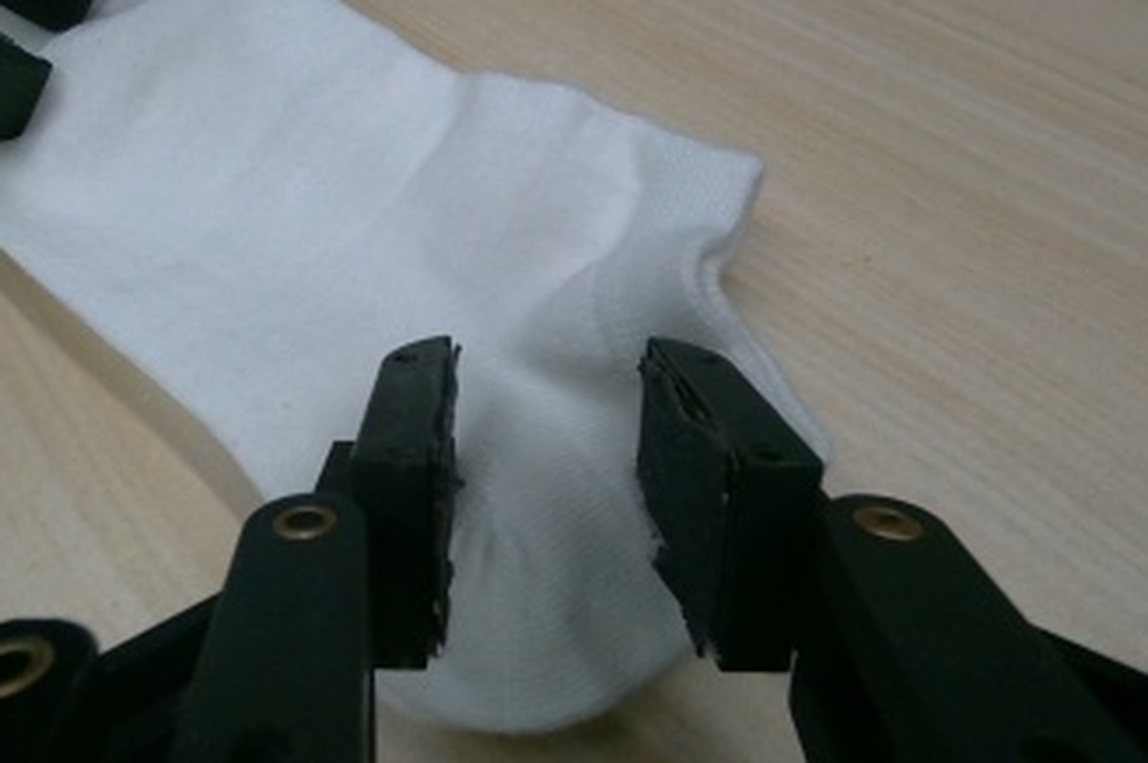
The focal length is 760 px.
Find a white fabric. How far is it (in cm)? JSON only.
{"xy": [288, 201], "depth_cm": 13.3}
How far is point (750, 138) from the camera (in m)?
0.142
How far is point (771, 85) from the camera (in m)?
0.148
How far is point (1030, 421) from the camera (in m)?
0.112
